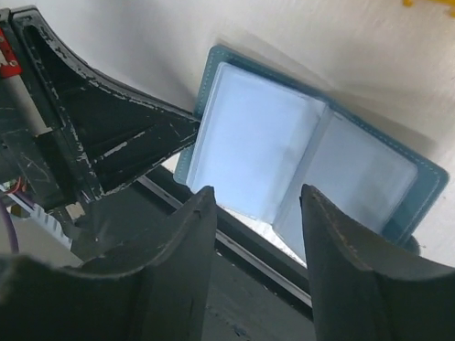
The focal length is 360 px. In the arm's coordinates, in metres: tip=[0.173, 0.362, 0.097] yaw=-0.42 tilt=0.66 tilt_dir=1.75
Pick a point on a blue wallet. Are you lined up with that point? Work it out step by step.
Blue wallet: pixel (274, 135)
Spot straight below the gripper: (309, 140)
Gap right in the image ≈ -0.021 m
Gap up in the image ≈ 0.000 m
Image right, in the arm's axes = (cos(yaw), sin(yaw)) = (cos(-0.42), sin(-0.42)) = (0.913, -0.408)
Image up, in the arm's axes = (-sin(yaw), cos(yaw)) = (0.408, 0.913)
Move = gap right × image right + gap up × image up = -0.021 × (0.913, -0.408) + 0.000 × (0.408, 0.913) = (-0.019, 0.009) m
Goal = tip + move = (0.173, 0.362) + (-0.019, 0.009) = (0.154, 0.371) m
Distance to move = √((-0.019)² + 0.009²) = 0.021 m
Lined up (within 0.02 m)? 0.021 ≥ 0.02, so no
